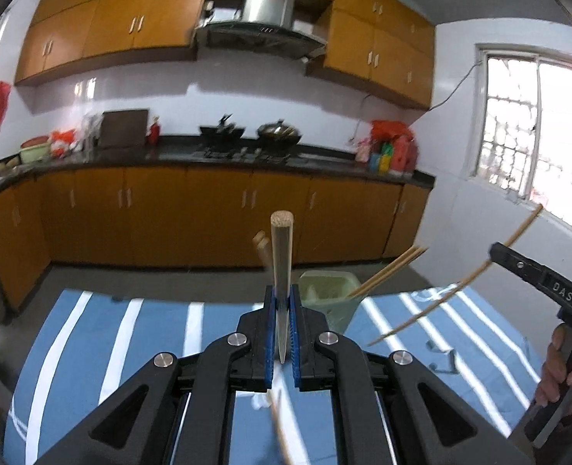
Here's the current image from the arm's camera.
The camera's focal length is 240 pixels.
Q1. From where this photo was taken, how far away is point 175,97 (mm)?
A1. 1456 millimeters

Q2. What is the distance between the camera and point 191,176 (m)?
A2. 1.24 meters

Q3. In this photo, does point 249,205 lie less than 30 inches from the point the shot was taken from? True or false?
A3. false

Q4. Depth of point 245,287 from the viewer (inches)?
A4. 59 inches

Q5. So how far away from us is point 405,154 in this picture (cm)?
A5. 180 centimeters

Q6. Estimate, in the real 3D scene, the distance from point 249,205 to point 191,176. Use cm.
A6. 39 centimeters

